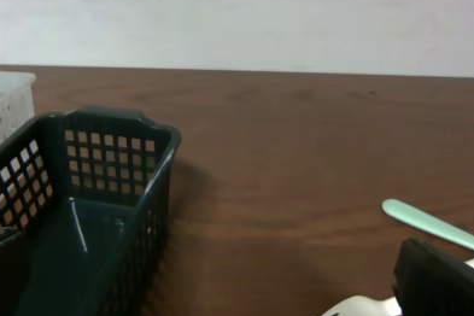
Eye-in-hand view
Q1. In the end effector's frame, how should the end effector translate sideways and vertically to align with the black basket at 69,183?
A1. Left by 12.5cm, down by 12.3cm.

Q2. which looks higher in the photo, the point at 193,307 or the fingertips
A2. The fingertips.

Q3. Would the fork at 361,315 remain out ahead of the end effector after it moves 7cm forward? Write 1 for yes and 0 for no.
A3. 1

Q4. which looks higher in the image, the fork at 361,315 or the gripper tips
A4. The gripper tips.

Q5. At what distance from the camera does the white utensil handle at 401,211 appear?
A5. 34.4cm.

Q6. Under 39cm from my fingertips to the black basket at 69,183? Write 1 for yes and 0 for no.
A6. 1

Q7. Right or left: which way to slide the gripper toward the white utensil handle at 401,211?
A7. Right.

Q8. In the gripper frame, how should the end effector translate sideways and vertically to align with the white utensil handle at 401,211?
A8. Right by 16.8cm, down by 14.4cm.

